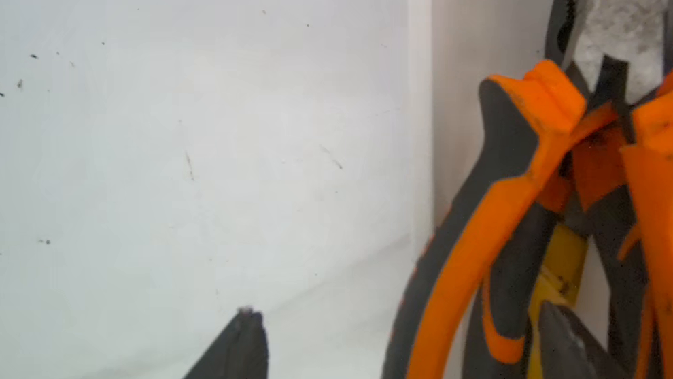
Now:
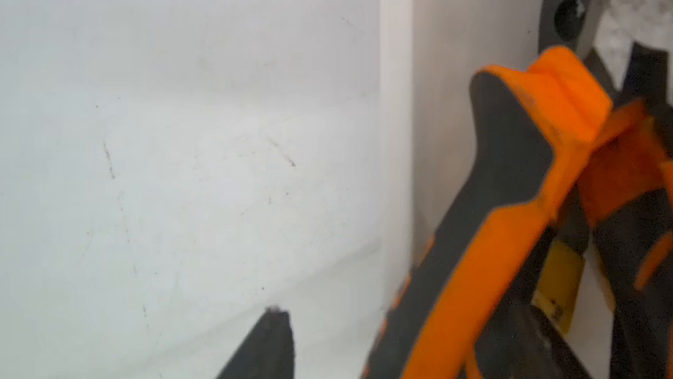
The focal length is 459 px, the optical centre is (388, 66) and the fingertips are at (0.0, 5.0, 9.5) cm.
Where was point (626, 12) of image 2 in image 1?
[598, 31]
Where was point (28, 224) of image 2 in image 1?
[123, 220]
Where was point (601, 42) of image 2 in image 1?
[579, 55]
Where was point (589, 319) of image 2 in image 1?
[592, 293]
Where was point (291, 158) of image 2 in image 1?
[339, 162]
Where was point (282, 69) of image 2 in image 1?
[331, 85]
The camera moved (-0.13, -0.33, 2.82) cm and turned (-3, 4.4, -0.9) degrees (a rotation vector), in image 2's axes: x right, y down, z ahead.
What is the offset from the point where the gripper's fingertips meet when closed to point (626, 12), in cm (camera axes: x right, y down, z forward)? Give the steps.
Match in image 1: (598, 31)
Lens distortion: small
Corrected for the turn = (598, 31) rotated by (3, -4.4, 0.9) degrees = (558, 11)
Disparity in x = 558 - 626 = -68 px
Pixels from centre = 558 - 388 = 170 px
Depth = (focal length × move right - pixels from centre × move ahead) / disparity = (459 × (-0.13) - 170 × 2.82) / (-68) = (-59.67 - 479.4) / (-68) = -539.07 / (-68) = 7.9 cm
Right of the camera = (x - centre x) × depth / focal length = (626 - 388) × 7.9 / 459 = 4.1 cm
Down from the camera = (y - centre y) × depth / focal length = (12 - 66) × 7.9 / 459 = -0.9 cm
From the fingertips = (right, down, depth) - fingertips = (4.1, -0.9, 7.9) - (0.0, 5.0, 9.5) = (4.1, -5.9, -1.6) cm
Between the fingers? no
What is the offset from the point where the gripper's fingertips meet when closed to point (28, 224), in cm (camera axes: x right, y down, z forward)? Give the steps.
Match in image 1: (123, 220)
Lens distortion: small
Corrected for the turn = (123, 220) rotated by (3, -4.4, 0.9) degrees = (76, 196)
Disparity in x = 76 - 28 = 48 px
Pixels from centre = 76 - 388 = -312 px
Depth = (focal length × move right - pixels from centre × move ahead) / disparity = (459 × (-0.13) - (-312) × 2.82) / 48 = (-59.67 - (-879.84)) / 48 = 820.17 / 48 = 17.1 cm
Right of the camera ≈ -13.5 cm
Down from the camera ≈ 5.5 cm
From the fingertips = (right, down, depth) - fingertips = (-13.5, 5.5, 17.1) - (0.0, 5.0, 9.5) = (-13.5, 0.5, 7.6) cm
Between the fingers? no
